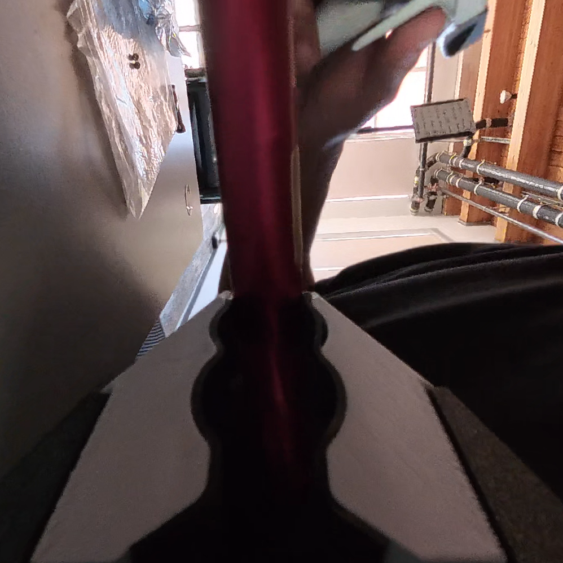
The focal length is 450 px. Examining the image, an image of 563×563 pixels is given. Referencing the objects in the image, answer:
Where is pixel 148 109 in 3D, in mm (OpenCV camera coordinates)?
(-110, -136, 394)

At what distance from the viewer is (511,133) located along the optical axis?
180.74 inches

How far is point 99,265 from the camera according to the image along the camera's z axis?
0.272 metres

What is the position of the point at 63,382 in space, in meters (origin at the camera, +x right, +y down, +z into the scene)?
(-0.106, 0.051, 0.213)

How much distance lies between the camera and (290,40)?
0.106 metres

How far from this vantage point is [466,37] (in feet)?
0.816

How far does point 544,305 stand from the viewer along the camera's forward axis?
280 millimetres

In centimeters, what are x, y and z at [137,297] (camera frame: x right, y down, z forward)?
(-10.8, 1.5, 33.9)

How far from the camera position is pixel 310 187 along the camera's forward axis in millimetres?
345

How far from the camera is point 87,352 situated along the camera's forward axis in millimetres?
244

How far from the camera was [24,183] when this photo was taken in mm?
201

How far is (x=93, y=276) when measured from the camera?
0.262 metres
